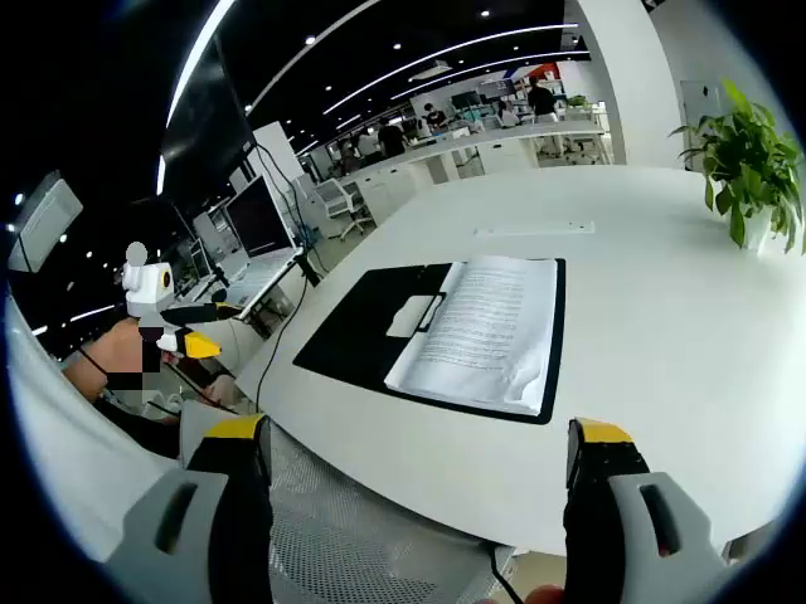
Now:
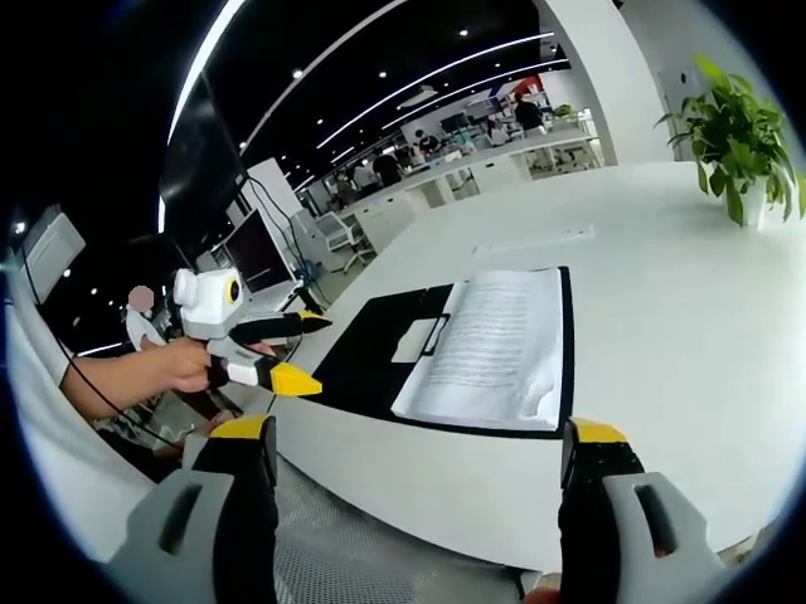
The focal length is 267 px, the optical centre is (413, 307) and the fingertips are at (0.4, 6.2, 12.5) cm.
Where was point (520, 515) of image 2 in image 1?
[501, 492]
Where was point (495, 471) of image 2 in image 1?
[480, 448]
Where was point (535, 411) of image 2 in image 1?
[520, 396]
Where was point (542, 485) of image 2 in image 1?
[522, 465]
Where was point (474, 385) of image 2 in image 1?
[465, 365]
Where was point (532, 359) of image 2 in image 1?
[522, 345]
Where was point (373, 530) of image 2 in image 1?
[354, 494]
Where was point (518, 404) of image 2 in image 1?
[505, 387]
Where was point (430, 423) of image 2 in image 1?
[420, 398]
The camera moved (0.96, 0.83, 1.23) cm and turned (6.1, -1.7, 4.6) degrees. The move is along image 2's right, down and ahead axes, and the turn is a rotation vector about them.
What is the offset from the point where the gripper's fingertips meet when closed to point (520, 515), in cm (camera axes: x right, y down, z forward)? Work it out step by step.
In image 1: (501, 492)
Lens distortion: too large to triangulate
Depth by eye: about 17.2 cm
Right of the camera: about 9.7 cm
Down from the camera: about 18.8 cm
Offset = (right, down, depth) - fingertips = (9.7, 18.8, 17.2) - (0.4, 6.2, 12.5) = (9.3, 12.6, 4.7) cm
Between the fingers? no
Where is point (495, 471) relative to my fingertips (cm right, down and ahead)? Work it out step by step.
In image 1: (480, 448)
Lens distortion: too large to triangulate
Depth by eye: about 22.4 cm
Right of the camera: about 8.3 cm
Down from the camera: about 16.6 cm
Offset = (right, down, depth) - fingertips = (8.3, 16.6, 22.4) - (0.4, 6.2, 12.5) = (7.9, 10.4, 9.9) cm
Between the fingers? no
